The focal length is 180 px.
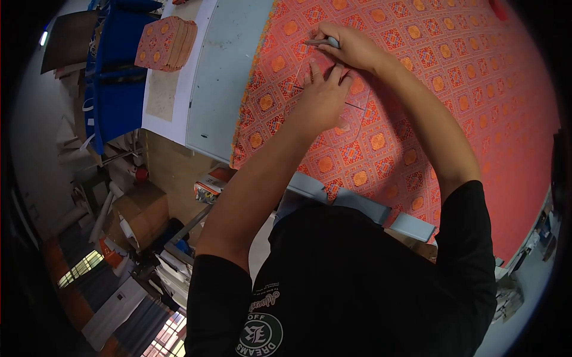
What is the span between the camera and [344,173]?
430mm

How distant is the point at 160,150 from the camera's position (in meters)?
1.836

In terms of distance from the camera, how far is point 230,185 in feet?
0.846

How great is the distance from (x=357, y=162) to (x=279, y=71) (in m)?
0.283

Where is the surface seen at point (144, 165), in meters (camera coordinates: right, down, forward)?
(-2.107, -0.161, 2.119)

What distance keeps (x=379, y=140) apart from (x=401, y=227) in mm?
279

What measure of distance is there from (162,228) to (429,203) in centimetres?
293.9

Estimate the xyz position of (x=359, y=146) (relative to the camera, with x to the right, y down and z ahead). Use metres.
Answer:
(0.169, -0.069, 0.398)

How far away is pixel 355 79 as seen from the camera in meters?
0.338

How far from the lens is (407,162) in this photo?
0.375 metres

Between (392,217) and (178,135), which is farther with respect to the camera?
(178,135)

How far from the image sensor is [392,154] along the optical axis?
1.245 ft

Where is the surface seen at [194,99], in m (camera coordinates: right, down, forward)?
(-0.278, -0.234, 0.472)

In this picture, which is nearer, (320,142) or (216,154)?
(320,142)

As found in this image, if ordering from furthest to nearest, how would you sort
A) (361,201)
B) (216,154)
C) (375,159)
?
(216,154), (361,201), (375,159)

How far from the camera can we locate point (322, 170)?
0.443 meters

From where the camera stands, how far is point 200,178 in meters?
1.764

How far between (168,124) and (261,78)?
0.404 m

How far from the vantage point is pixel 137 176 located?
6.897 feet

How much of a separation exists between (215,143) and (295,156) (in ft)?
1.046

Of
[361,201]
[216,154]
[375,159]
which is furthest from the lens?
[216,154]

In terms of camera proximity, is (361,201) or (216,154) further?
(216,154)

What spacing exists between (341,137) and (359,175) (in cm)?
10.3
